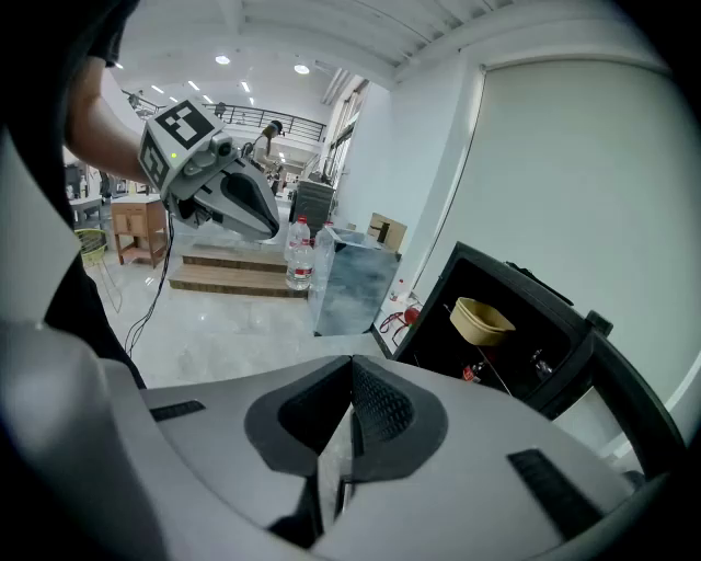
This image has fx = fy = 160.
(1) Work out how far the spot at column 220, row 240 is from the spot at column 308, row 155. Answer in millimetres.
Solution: approx. 5456 mm
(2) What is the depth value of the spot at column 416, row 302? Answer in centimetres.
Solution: approx. 136.4 cm
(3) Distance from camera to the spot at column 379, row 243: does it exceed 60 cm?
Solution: yes
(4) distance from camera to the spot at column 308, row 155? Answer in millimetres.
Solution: approx. 5444 mm
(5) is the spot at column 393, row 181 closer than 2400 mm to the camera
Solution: yes
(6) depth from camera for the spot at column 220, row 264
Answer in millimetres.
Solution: approx. 1586 mm
